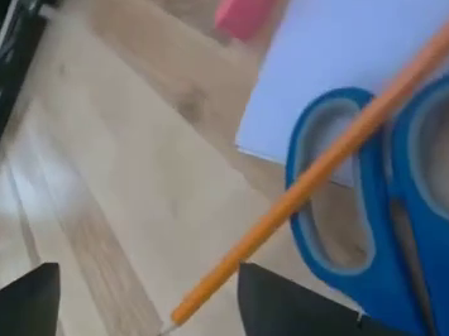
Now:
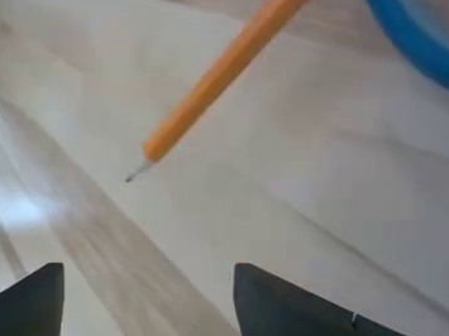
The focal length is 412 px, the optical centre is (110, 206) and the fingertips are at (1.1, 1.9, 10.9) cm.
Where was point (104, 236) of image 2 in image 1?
[98, 243]
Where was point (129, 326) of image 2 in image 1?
[113, 333]
